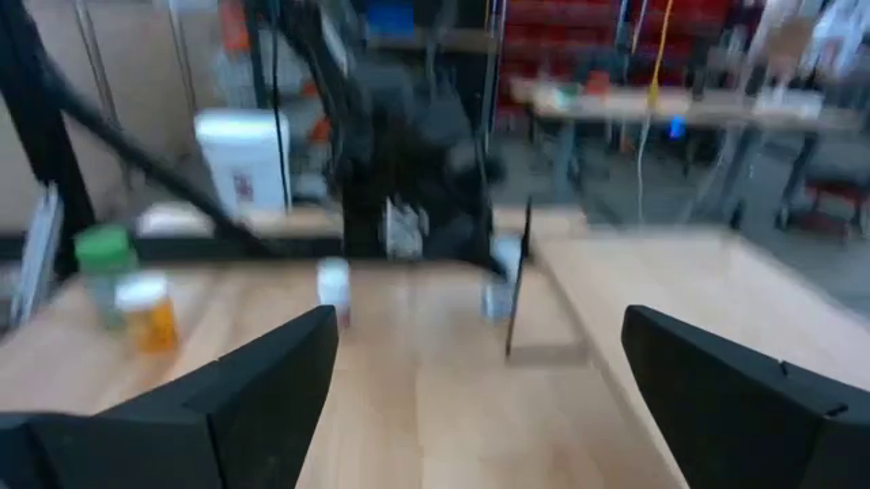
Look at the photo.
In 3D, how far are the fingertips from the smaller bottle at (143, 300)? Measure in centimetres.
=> 41.8 cm
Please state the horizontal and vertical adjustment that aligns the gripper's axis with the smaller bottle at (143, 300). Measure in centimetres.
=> 28.8 cm left, 13.7 cm down
